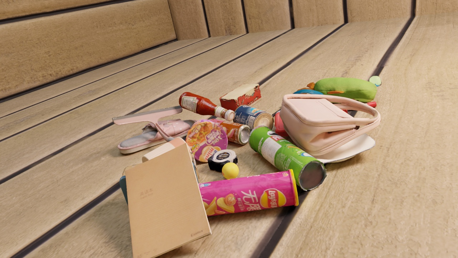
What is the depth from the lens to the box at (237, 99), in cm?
122.0
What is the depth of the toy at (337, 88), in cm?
106.1
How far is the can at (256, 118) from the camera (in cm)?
98.5
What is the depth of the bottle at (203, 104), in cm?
104.3
